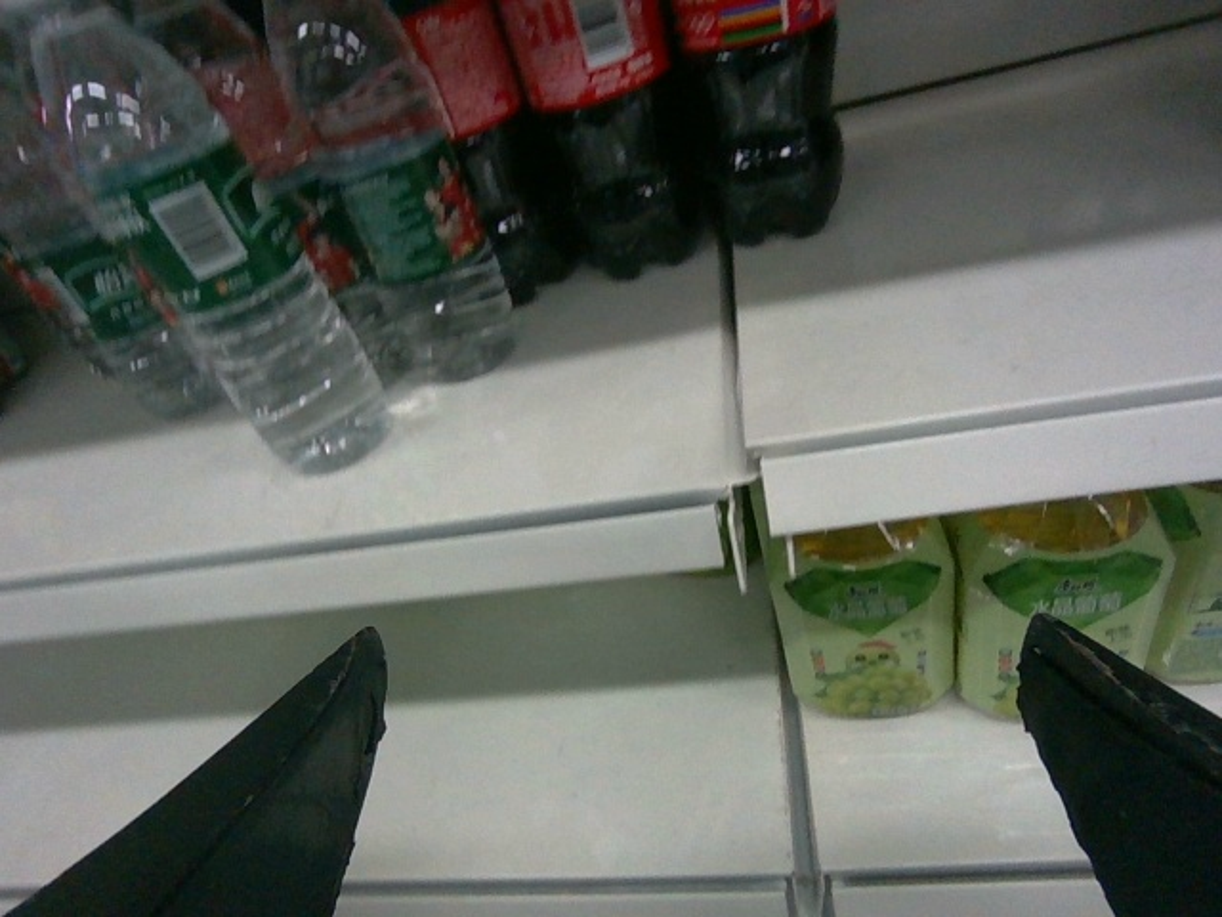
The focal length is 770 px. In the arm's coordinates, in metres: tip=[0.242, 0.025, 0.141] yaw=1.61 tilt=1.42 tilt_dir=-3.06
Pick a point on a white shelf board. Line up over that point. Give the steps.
White shelf board: at (986, 335)
Spot straight below the gripper: below the image
Error right in the image ≈ 0.115 m
Error up in the image ≈ 0.223 m
Image right, in the arm's axes = (cos(yaw), sin(yaw)) = (cos(1.61), sin(1.61)) = (-0.039, 0.999)
Image up, in the arm's axes = (-sin(yaw), cos(yaw)) = (-0.999, -0.039)
Move = error right × image right + error up × image up = 0.115 × (-0.039, 0.999) + 0.223 × (-0.999, -0.039) = (-0.227, 0.106) m
Target = tip + move = (0.242, 0.025) + (-0.227, 0.106) = (0.015, 0.131) m
Length of the move = √((-0.227)² + 0.106²) = 0.251 m
Lined up to begin with (within 0.02 m)? 0.251 ≥ 0.02, so no
